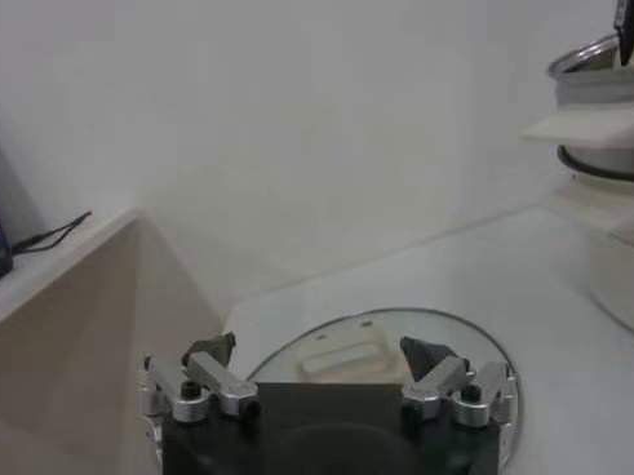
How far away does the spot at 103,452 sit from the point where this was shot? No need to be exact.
837 mm

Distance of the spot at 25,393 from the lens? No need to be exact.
783 mm

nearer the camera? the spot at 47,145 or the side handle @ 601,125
The side handle @ 601,125

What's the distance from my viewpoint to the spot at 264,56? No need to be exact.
573 mm

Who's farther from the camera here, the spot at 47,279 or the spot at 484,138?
The spot at 484,138

